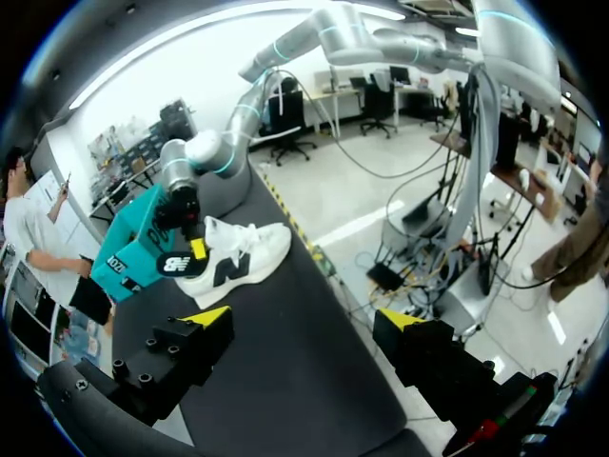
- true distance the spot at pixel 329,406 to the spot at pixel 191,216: 46.4 cm.
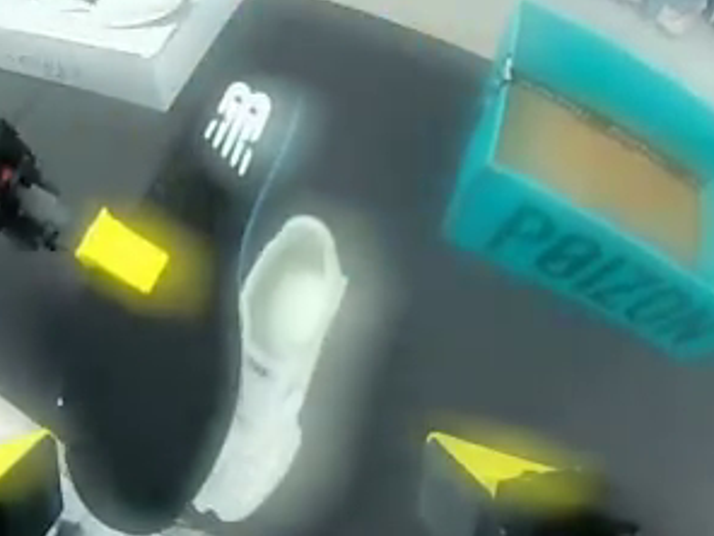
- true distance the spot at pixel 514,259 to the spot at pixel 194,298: 42.6 cm.
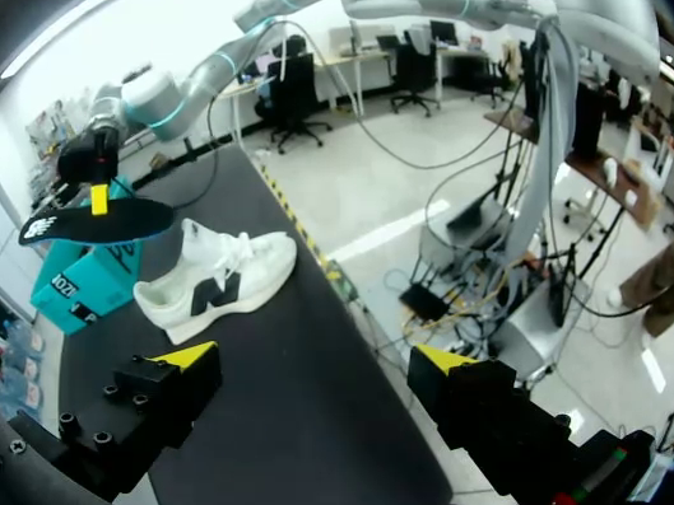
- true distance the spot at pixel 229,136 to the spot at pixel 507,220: 307.7 cm.
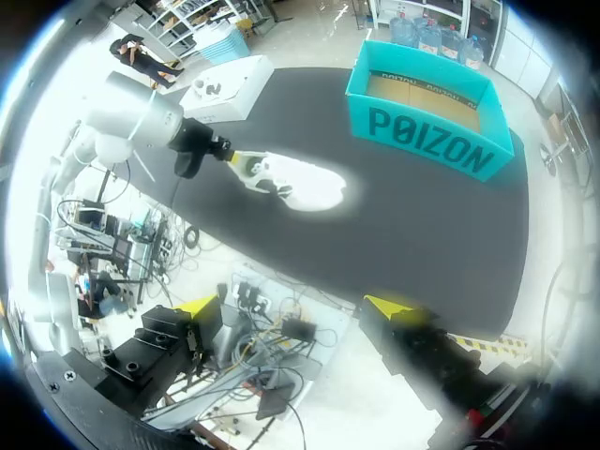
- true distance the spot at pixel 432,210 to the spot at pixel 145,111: 60.0 cm.
